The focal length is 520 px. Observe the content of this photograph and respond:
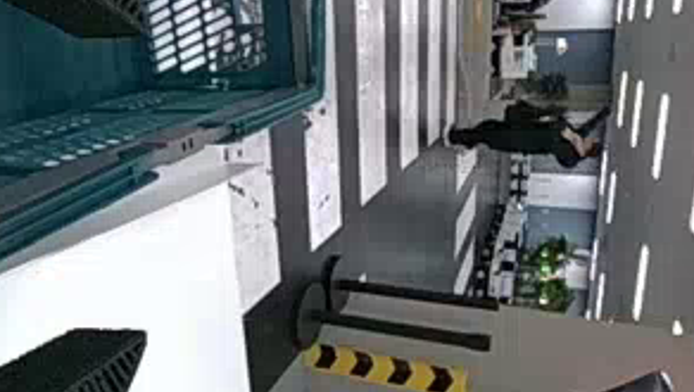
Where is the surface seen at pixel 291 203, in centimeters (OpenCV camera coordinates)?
(-25.4, 3.1, 234.4)

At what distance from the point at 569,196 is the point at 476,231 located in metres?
6.084

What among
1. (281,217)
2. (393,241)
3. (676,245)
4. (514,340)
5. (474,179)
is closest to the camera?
(281,217)

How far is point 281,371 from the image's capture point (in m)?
2.382

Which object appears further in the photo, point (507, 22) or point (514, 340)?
point (507, 22)

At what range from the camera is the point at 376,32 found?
3.256 m

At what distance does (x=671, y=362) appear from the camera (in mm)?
2435

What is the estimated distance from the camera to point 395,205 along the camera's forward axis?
13.076 feet

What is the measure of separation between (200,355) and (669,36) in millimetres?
8745

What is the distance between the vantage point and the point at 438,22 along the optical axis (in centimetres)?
491.4

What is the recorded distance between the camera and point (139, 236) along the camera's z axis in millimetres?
428

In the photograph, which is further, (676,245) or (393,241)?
(676,245)

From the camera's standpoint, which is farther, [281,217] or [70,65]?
[281,217]

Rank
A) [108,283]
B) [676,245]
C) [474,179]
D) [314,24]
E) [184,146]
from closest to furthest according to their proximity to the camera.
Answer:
[184,146] → [314,24] → [108,283] → [676,245] → [474,179]

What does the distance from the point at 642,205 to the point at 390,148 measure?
629.1cm

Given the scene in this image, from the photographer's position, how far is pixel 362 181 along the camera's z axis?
3229 millimetres

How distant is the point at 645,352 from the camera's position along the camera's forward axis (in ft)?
8.267

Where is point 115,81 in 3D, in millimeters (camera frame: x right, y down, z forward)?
(-176, -87, 386)

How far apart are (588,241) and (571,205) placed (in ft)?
3.353

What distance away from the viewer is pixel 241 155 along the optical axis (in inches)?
75.37

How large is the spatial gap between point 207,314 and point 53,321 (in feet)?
0.598

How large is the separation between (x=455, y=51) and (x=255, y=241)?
14.693 ft

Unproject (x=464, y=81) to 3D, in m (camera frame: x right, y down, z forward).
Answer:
(1.437, -1.401, 6.298)
